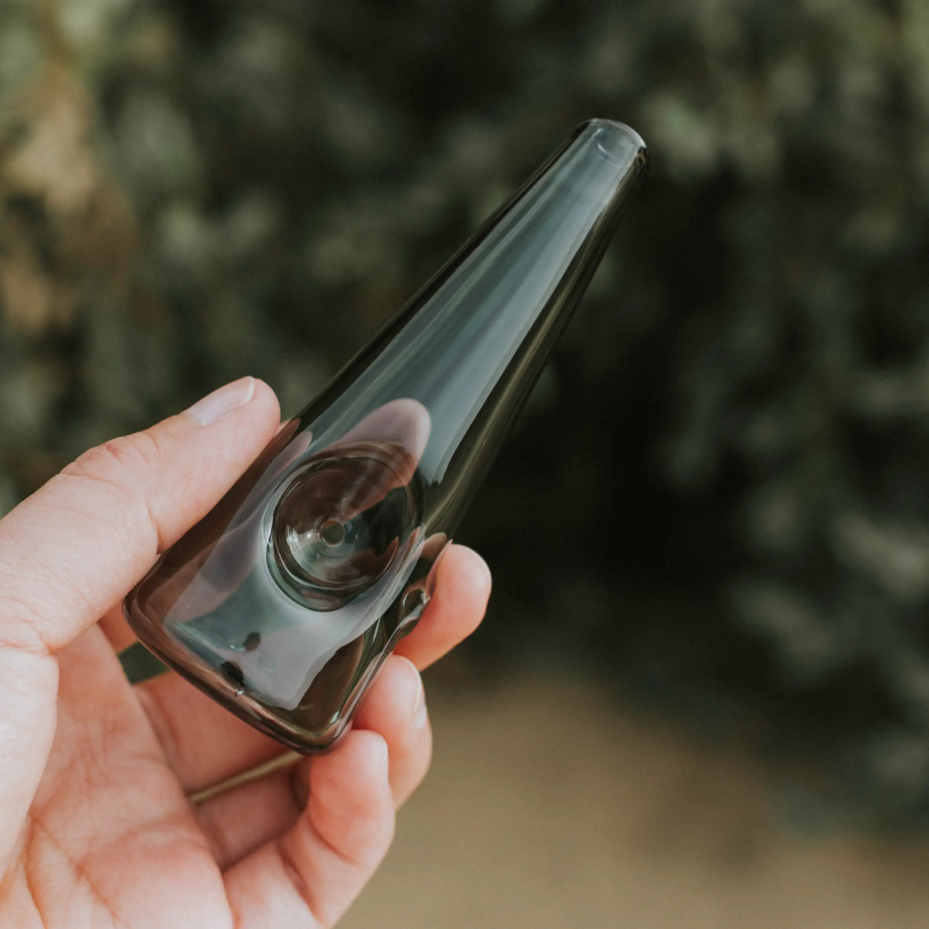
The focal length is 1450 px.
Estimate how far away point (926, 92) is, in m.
0.299
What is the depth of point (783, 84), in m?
0.307
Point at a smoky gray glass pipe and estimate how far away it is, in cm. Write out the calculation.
Location: (380, 463)
Edge pixels: (213, 696), (631, 129)
Size in pixels = √((631 − 213)² + (696 − 129)²) = 704 px
True size ≈ 11.0 cm
Depth = focal length × true size ÷ size in pixels = 1450 × 11.0 ÷ 704 = 22.7 cm
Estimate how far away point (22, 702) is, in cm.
21.9
